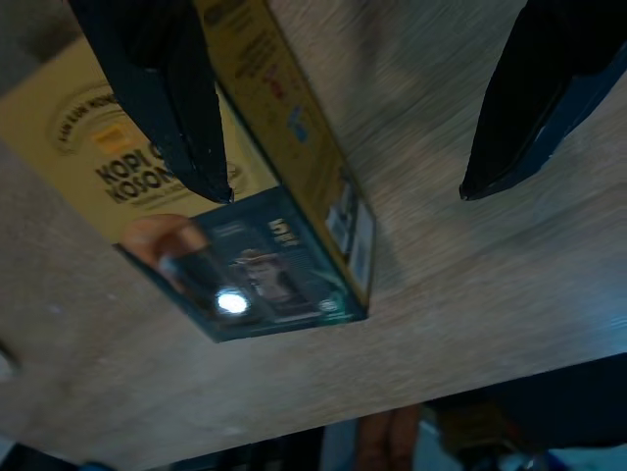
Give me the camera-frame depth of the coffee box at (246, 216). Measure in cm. 14.0 centimetres
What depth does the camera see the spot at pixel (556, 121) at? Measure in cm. 7.2 centimetres
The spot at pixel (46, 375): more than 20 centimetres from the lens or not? yes
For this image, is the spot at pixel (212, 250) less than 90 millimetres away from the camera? no
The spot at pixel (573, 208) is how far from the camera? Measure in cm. 19.3 centimetres
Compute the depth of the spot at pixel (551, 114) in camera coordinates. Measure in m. 0.071 metres
